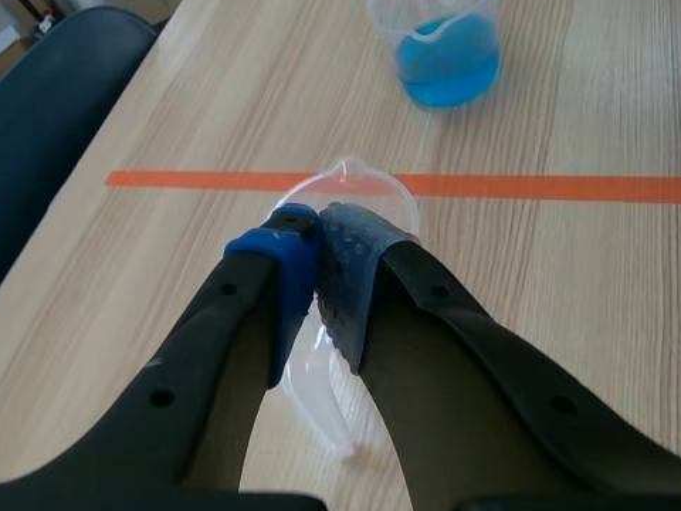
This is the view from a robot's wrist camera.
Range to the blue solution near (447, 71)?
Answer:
15.9 inches
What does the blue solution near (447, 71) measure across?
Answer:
2.8 inches
